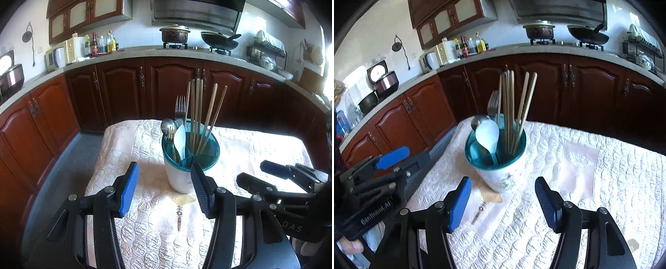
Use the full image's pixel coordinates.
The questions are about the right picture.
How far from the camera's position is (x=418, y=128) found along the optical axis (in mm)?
1020

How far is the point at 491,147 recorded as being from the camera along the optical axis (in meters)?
0.272

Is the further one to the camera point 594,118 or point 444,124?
point 444,124

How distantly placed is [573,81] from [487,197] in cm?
80.7

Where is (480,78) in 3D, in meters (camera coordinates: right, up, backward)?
(-0.173, 0.562, -0.920)

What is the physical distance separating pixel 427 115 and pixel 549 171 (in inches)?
47.81

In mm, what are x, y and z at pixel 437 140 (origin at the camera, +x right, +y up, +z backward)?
(-705, 68, -1274)

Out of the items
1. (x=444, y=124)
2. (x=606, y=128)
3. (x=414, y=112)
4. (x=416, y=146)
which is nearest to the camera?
(x=606, y=128)

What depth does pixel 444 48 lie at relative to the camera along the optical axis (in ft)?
3.205

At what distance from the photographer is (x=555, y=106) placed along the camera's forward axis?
0.825 m

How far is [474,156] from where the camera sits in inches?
10.24

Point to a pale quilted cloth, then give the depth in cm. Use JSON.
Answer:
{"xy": [604, 166], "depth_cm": 25.1}

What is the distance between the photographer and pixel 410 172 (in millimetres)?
104

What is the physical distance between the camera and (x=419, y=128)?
103.3 cm

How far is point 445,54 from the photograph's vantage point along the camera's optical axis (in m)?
1.023

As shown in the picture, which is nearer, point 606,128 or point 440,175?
point 440,175

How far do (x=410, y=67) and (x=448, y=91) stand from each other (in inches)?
30.58

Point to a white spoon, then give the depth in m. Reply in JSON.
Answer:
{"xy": [488, 133], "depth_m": 0.261}

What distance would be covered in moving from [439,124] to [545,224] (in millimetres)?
1344
